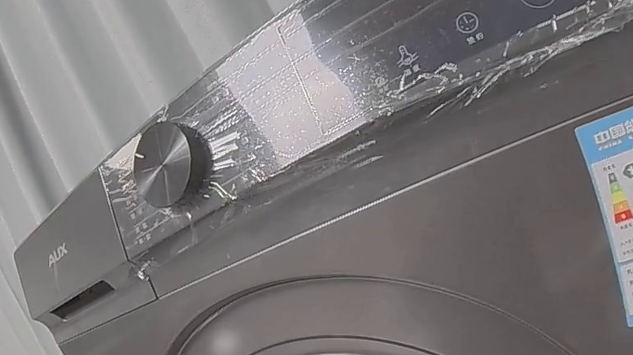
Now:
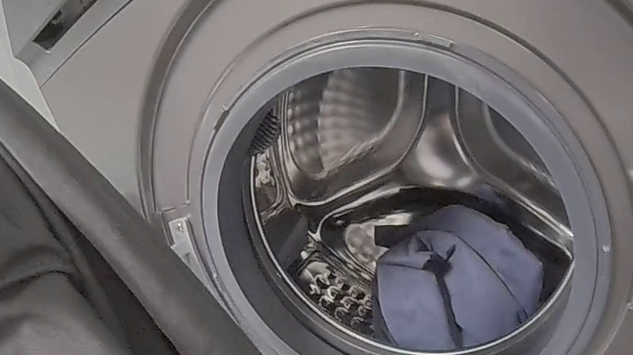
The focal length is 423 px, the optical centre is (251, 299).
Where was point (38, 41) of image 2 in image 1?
[55, 312]
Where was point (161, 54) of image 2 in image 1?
[169, 352]
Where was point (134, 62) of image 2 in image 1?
[145, 353]
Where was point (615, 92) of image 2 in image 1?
out of view
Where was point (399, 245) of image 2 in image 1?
out of view
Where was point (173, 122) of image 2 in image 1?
out of view
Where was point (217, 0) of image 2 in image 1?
[214, 319]
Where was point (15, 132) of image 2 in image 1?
moved
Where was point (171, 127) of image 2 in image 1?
out of view
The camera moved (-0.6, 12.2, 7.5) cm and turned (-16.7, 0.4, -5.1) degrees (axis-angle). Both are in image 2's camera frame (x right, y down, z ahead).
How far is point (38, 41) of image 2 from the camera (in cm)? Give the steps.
Same point in image 1: (55, 312)
Lens distortion: too large to triangulate
Estimated depth: about 34.9 cm
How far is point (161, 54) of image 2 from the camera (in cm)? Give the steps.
Same point in image 1: (169, 352)
Lens distortion: too large to triangulate
Estimated depth: about 29.7 cm
